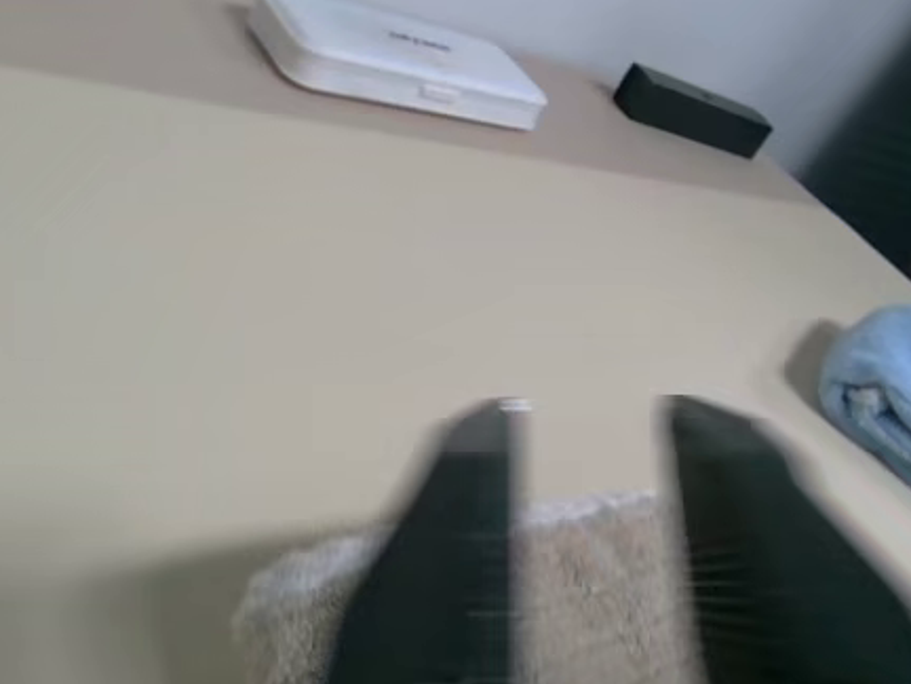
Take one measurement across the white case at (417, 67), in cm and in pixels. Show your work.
True span: about 19.5 cm
Opposite edges: (249, 23), (545, 101)
Apparent span = sqrt((545 - 249)^2 + (101 - 23)^2) = 306 px
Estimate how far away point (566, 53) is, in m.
0.756
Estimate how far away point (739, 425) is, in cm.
9.2
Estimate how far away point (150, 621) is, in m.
0.192
